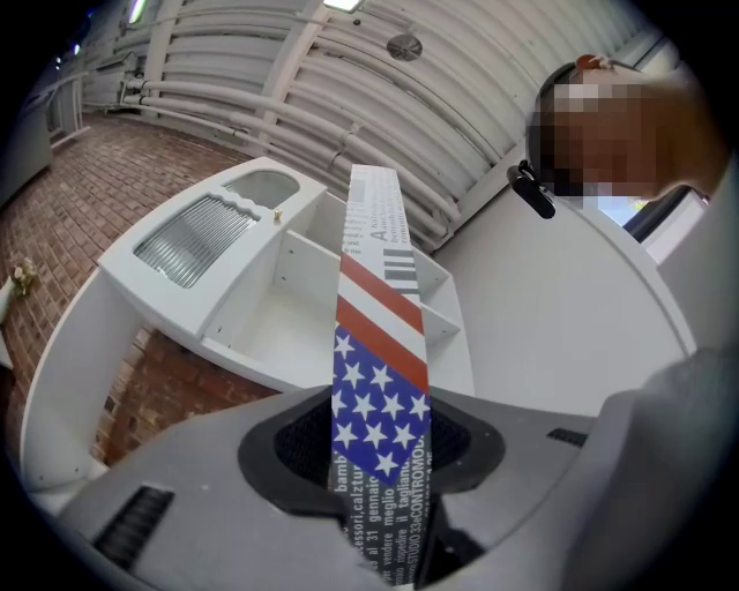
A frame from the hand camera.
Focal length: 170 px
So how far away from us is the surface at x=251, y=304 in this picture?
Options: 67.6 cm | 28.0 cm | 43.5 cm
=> 43.5 cm
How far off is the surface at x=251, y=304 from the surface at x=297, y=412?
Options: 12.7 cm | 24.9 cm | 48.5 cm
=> 48.5 cm
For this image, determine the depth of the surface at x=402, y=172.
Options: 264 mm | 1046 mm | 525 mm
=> 1046 mm
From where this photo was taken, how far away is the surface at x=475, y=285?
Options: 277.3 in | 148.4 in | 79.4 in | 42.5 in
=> 42.5 in
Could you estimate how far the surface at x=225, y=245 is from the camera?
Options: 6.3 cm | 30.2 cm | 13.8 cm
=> 30.2 cm
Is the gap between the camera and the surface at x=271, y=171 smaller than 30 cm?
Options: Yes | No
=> No
